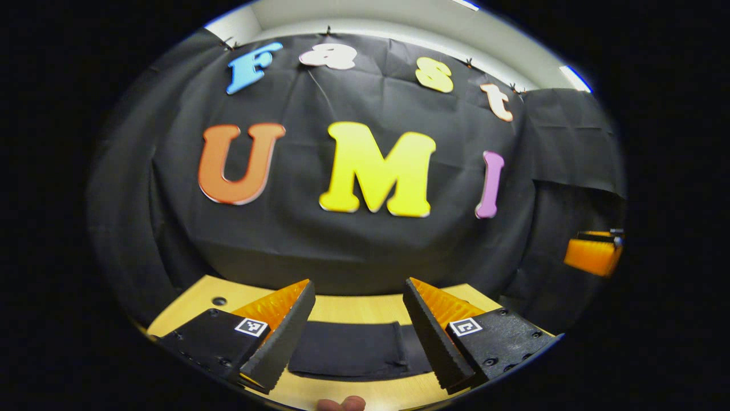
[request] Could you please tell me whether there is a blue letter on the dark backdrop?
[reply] Yes, there is a blue letter on the dark backdrop.
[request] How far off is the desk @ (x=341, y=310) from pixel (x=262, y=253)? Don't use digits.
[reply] twenty-nine centimetres
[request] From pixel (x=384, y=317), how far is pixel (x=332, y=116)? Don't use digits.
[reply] sixty-four centimetres
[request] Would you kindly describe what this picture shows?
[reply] A wide-angle view shows two black and orange gripper fingers over a light wooden table with a folded dark cloth-like item on it, facing a black backdrop with colourful letters that read "Fast UMI".
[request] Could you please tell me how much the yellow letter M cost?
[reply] I'm sorry, but the price of the yellow M can't be told from the photo.
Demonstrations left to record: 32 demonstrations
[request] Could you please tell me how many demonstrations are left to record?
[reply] There are 32 demonstrations left to record.
